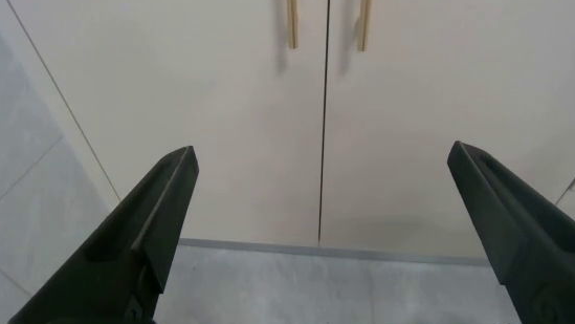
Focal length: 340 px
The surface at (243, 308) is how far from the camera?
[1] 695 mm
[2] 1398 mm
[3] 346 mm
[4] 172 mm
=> [1]
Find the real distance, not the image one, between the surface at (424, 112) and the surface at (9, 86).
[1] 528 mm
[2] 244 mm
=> [1]
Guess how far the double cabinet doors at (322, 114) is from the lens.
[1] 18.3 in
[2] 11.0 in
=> [1]
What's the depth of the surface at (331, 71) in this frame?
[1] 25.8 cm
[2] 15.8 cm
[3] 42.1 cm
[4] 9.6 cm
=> [3]
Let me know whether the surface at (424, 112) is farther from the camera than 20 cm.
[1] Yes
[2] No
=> [1]
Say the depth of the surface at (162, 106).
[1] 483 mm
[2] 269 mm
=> [1]
